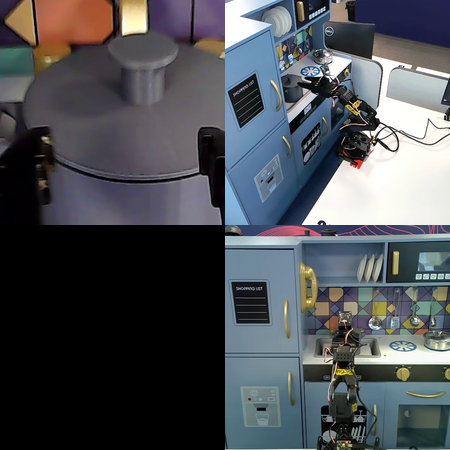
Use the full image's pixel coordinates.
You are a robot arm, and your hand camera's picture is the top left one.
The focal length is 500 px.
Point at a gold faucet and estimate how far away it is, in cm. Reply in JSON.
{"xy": [133, 7], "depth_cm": 27.6}
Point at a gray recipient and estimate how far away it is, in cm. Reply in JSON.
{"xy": [145, 198], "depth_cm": 16.4}
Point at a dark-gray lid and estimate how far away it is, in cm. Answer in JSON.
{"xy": [84, 115], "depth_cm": 18.5}
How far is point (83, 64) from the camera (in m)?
0.221
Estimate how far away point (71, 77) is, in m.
0.211
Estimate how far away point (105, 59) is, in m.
0.226
